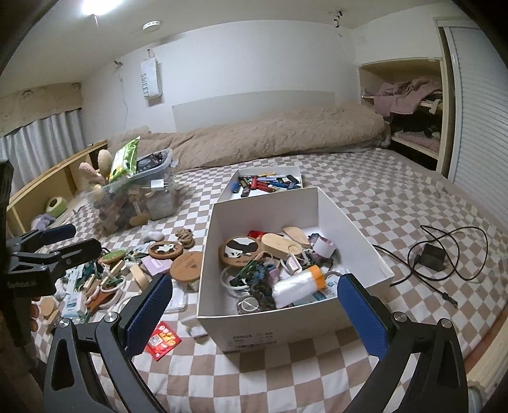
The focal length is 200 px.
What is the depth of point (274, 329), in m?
0.225
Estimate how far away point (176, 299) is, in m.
0.355
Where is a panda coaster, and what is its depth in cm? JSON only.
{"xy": [238, 250], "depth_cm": 42.2}
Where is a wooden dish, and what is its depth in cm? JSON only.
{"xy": [279, 243], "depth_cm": 40.9}
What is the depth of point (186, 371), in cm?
22.5
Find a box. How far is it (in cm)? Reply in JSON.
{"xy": [263, 203], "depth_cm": 47.0}
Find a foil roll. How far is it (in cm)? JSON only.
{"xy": [298, 284], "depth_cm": 28.9}
